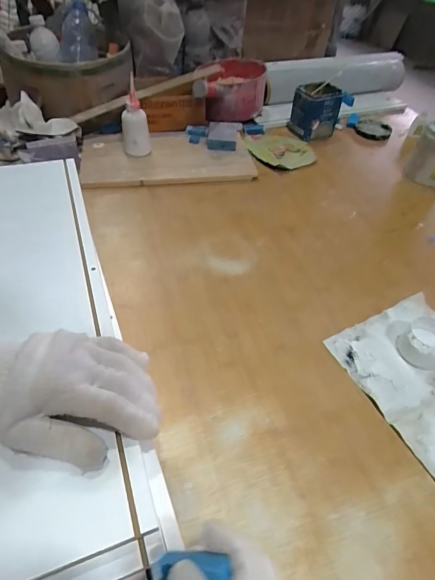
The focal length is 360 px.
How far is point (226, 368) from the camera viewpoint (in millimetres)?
506

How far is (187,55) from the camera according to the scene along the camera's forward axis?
3.427 feet

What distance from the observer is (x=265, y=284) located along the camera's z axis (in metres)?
0.621

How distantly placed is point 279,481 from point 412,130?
99.7cm

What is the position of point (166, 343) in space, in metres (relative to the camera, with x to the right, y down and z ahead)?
(-0.074, 0.077, 0.526)

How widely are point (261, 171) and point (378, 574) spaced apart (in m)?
0.745

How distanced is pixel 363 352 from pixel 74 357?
15.93 inches

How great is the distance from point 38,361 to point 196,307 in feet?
1.040

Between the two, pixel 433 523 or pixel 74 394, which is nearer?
pixel 74 394

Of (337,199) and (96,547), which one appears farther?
(337,199)

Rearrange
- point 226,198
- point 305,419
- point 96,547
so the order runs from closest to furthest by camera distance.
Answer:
point 96,547 < point 305,419 < point 226,198

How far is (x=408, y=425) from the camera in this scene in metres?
0.452

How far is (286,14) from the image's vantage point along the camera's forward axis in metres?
1.059

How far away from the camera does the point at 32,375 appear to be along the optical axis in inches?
10.69

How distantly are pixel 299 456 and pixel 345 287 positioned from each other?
31.0cm

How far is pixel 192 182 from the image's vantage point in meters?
0.814

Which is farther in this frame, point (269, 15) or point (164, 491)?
point (269, 15)

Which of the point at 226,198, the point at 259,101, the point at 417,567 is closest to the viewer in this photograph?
the point at 417,567

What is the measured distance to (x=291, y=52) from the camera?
3.803 ft

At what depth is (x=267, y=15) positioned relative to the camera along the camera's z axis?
104.8cm

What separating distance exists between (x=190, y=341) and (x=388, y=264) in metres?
0.405

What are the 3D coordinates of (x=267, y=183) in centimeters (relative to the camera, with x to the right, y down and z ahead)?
(11.3, -24.1, 82.2)

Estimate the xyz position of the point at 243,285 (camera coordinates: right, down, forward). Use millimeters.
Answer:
(44, -7, 616)
